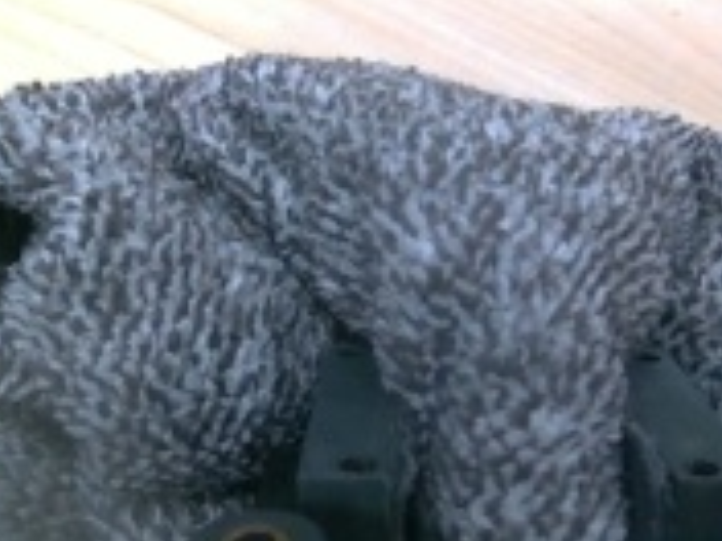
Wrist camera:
1. In this picture, how far from the camera is the surface at x=55, y=174? Spell it out.
Nine centimetres
2. What's the depth to the surface at x=84, y=440? Spell it out.
Nine centimetres
3. The surface at x=289, y=469 — depth? Spell it out.
Nine centimetres
